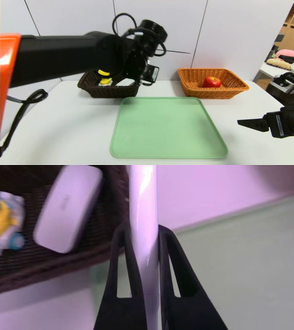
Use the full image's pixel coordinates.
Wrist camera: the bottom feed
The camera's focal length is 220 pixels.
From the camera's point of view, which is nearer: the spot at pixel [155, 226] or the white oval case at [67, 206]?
Of the spot at pixel [155, 226] and the white oval case at [67, 206], the shallower in depth is the spot at pixel [155, 226].
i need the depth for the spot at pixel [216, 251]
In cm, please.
The spot at pixel [216, 251] is at a depth of 29.9 cm.
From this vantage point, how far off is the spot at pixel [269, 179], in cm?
Along the camera's viewing axis, the spot at pixel [269, 179] is 31.4 cm out.
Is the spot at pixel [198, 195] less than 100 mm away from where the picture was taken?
Nope
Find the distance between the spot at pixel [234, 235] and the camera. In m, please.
In this image, the depth of the spot at pixel [234, 235] is roughly 0.301 m.
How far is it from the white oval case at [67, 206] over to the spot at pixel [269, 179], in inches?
Measured in 3D, the distance from the white oval case at [67, 206] to the spot at pixel [269, 179] is 11.1 in.
